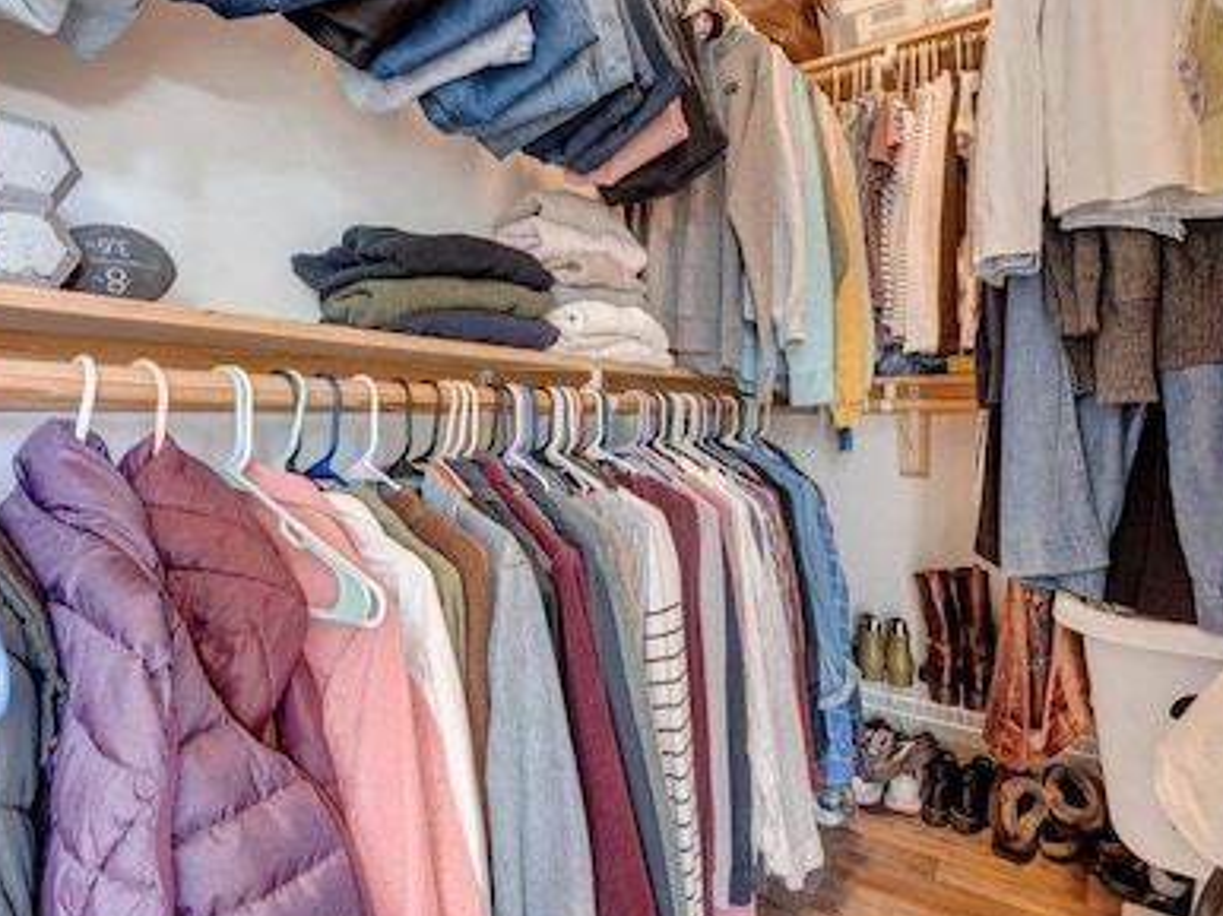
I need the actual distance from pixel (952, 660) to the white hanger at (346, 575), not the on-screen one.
That's roughly 1750 millimeters.
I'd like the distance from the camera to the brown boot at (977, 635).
The depth is 2122 millimeters.
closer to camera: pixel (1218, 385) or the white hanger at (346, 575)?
Should be the white hanger at (346, 575).
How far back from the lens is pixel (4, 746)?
The camera is 638 millimeters from pixel (4, 746).
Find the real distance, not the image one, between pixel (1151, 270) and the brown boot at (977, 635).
Straight line: 1220 millimeters.
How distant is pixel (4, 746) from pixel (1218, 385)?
Around 1390 millimeters, point to point.
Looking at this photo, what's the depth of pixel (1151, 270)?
It's roughly 1170 millimeters from the lens.
